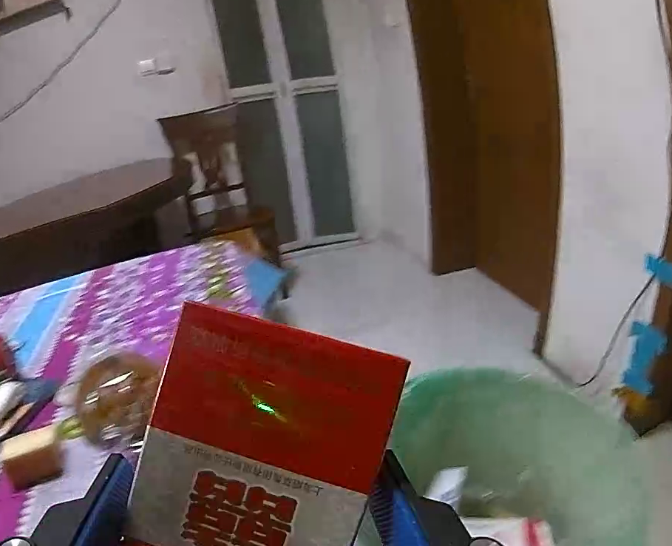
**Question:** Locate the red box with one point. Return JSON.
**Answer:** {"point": [263, 475]}

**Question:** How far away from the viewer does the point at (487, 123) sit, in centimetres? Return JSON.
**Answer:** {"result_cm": 195.4}

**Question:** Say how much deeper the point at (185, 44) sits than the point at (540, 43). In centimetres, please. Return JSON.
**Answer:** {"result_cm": 70.4}

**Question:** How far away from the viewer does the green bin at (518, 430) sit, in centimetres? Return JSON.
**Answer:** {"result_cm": 39.1}

